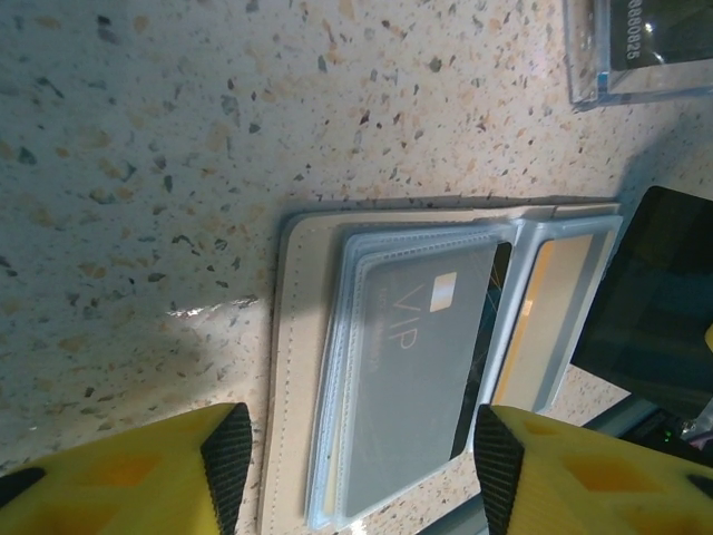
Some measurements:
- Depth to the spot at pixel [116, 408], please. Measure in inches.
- Approximately 3.5 in.
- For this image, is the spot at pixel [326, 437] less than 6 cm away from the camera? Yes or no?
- No.
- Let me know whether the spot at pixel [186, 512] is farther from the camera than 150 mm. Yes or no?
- No.
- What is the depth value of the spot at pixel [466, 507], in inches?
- Approximately 8.4 in.
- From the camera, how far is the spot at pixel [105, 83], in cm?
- Approximately 6.8 cm.
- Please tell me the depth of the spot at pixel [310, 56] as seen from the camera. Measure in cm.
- Approximately 8.4 cm.
